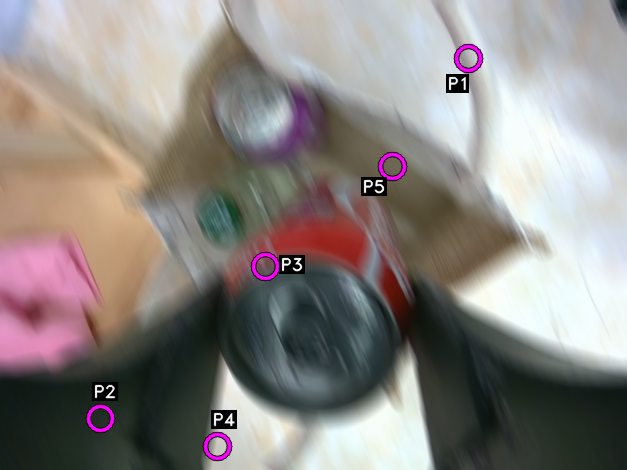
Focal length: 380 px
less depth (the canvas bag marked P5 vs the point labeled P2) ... the point labeled P2
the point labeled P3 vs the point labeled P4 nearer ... the point labeled P3
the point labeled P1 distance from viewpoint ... 5.2 inches
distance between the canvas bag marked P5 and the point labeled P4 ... 14.9 inches
